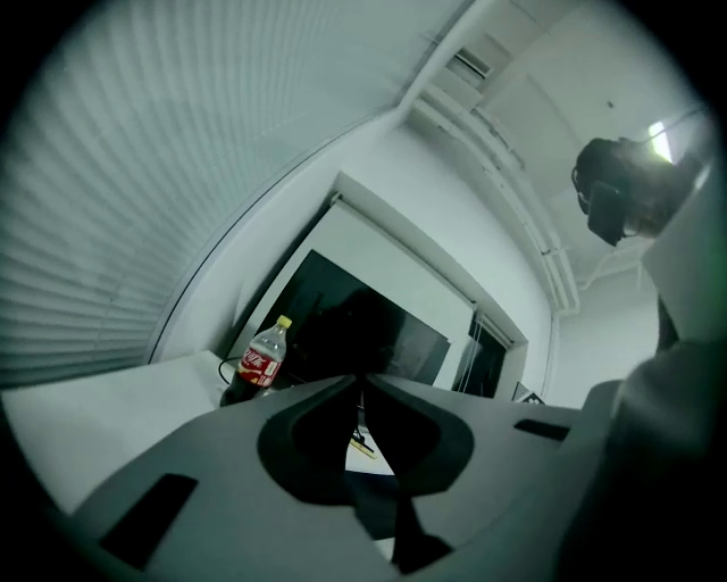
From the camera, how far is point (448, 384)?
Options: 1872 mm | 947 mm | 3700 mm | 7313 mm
947 mm
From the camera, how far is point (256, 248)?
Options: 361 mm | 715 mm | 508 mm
508 mm
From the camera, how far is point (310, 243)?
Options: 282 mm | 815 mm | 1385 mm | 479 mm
815 mm
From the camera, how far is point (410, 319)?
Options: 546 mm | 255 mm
546 mm
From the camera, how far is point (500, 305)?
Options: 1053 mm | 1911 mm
1053 mm
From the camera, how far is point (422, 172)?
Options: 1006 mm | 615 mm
1006 mm
